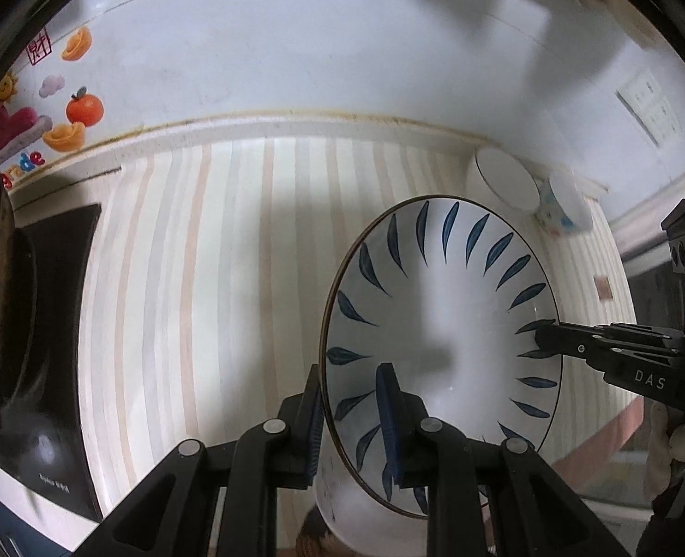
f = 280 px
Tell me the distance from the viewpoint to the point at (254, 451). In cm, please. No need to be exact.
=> roughly 6 cm
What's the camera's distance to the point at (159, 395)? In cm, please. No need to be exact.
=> roughly 22 cm
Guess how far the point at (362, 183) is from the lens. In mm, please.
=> roughly 334 mm
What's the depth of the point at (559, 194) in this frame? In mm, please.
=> roughly 337 mm
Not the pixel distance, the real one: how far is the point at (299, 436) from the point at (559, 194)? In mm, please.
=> roughly 475 mm
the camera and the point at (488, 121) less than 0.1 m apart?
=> no
